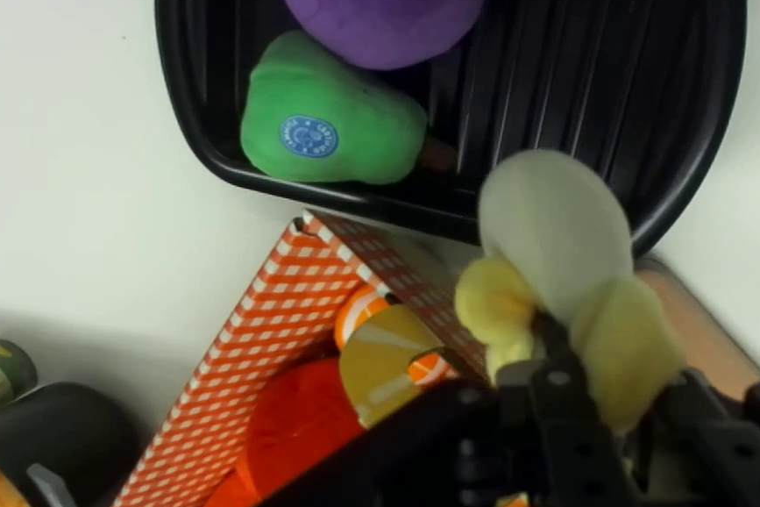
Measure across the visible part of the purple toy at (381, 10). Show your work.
True size ≈ 7.7 cm
Edge pixels: (292, 10), (479, 10)
Size in pixels = 479 - 292 = 187 px
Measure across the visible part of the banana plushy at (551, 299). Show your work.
True size ≈ 4.2 cm
Edge pixels: (472, 333), (632, 266)
Size in pixels = √((632 - 472)² + (333 - 266)²) = 173 px
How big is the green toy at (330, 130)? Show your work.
True size ≈ 7.7 cm
Edge pixels: (250, 81), (403, 176)
Size in pixels = √((403 - 250)² + (176 - 81)²) = 180 px
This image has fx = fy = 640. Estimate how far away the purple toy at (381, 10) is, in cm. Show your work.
Depth = focal length · true size / size in pixels = 640 · 7.7 / 187 = 26.4 cm
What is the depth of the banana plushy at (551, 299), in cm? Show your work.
Depth = focal length · true size / size in pixels = 640 · 4.2 / 173 = 15.5 cm
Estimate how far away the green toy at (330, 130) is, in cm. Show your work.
Depth = focal length · true size / size in pixels = 640 · 7.7 / 180 = 27.4 cm
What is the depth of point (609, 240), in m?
0.156
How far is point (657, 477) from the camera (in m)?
0.119
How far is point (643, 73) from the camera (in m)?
0.275
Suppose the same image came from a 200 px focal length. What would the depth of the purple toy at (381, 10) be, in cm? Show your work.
Depth = focal length · true size / size in pixels = 200 · 7.7 / 187 = 8.2 cm
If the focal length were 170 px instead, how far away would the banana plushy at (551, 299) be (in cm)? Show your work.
Depth = focal length · true size / size in pixels = 170 · 4.2 / 173 = 4.1 cm
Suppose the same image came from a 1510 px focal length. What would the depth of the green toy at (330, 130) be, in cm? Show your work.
Depth = focal length · true size / size in pixels = 1510 · 7.7 / 180 = 64.6 cm
